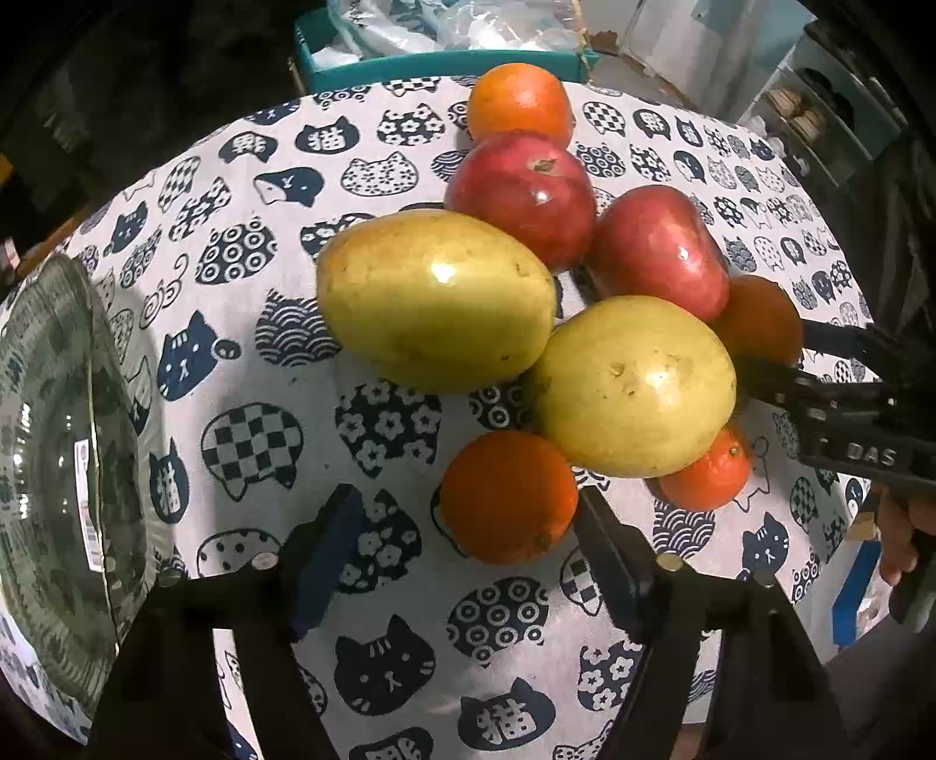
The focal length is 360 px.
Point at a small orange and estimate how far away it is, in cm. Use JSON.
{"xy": [508, 498], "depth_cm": 9.7}
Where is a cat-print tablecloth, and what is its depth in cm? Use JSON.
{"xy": [409, 584], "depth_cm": 11.7}
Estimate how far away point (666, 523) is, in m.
0.141
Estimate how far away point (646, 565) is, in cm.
7.0
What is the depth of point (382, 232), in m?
0.094
